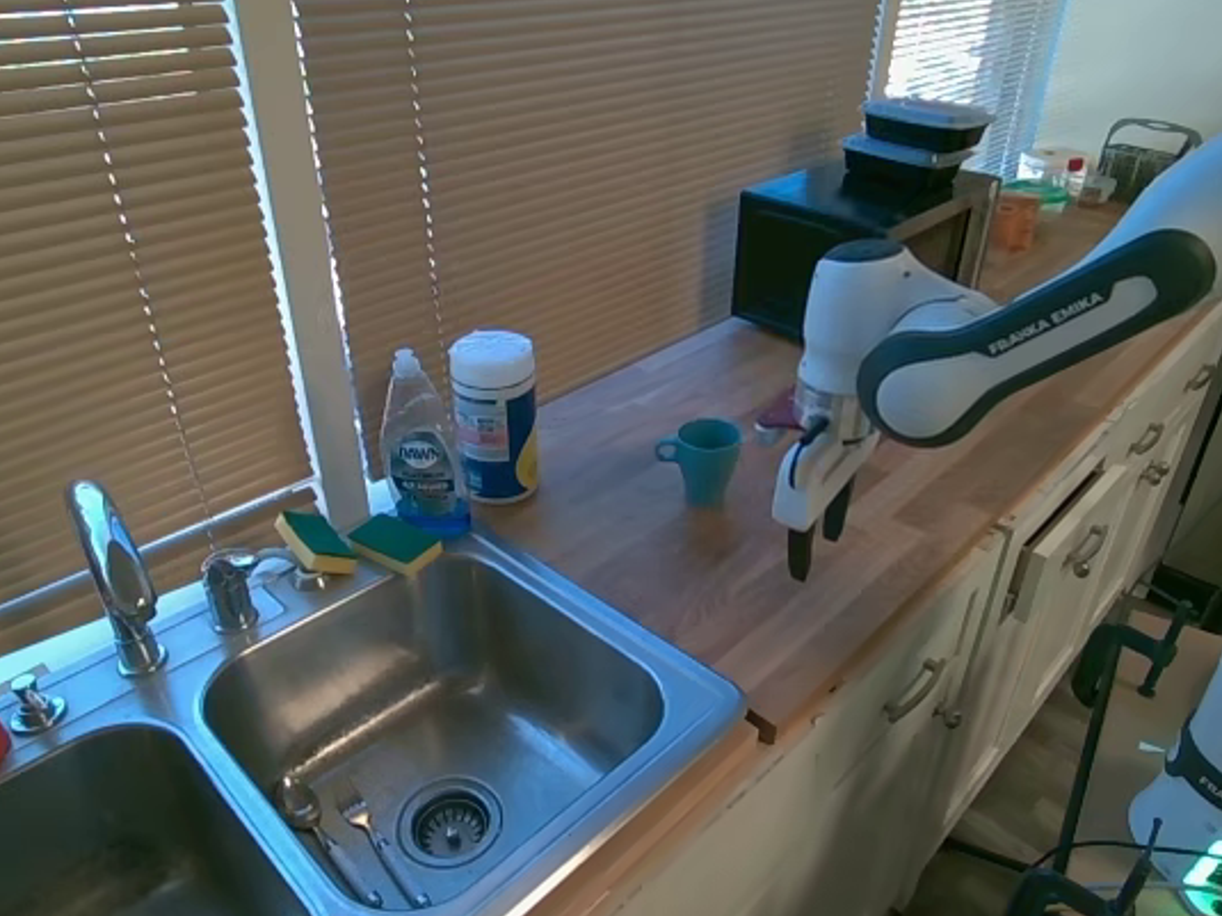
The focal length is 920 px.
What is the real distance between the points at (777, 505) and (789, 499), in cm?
1.5
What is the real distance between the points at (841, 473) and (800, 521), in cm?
8.7
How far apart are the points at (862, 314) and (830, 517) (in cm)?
28.6
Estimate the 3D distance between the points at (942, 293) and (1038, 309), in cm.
12.9
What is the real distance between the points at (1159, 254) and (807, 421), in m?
0.328
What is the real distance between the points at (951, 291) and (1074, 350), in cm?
14.5
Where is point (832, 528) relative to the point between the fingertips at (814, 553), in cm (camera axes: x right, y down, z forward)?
2.6, -2.5, 2.2
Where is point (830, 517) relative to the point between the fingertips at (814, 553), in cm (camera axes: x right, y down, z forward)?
2.2, -3.8, 1.7
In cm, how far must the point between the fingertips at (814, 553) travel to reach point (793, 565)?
5.1
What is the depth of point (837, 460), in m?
0.903
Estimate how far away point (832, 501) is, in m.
1.005
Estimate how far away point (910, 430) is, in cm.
73.9
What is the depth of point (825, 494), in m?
0.898
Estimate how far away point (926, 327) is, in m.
0.744
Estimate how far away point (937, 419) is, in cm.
72.4
